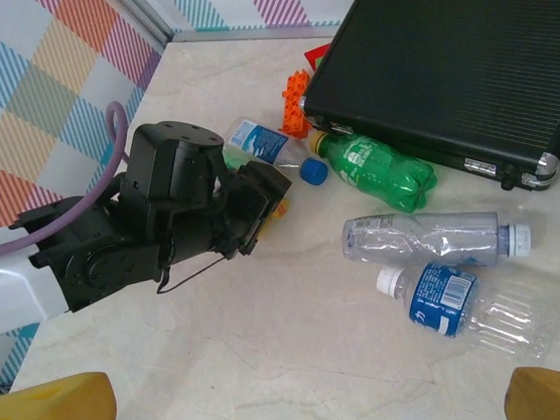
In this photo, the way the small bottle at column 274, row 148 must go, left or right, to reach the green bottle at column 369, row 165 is right.
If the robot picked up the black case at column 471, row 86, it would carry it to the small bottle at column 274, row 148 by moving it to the left in the frame.
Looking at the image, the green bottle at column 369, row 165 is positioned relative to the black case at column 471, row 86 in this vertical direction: down.
